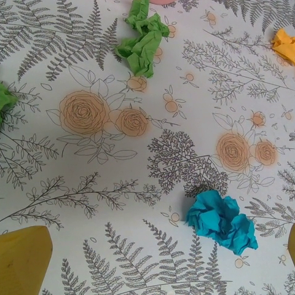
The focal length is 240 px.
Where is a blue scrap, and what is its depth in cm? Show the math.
Location: (223, 221)
Edge pixels: (192, 205), (256, 237)
Size in the image = sqrt((256 - 192)^2 + (237 - 205)^2) = 72 px
Actual size ≈ 5.6 cm
Distance from the camera = focal length * actual size / size in the image = 240 * 5.6 / 72 = 18.7 cm
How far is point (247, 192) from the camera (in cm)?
23.6
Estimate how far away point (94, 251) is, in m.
0.175
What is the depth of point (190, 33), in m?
0.264
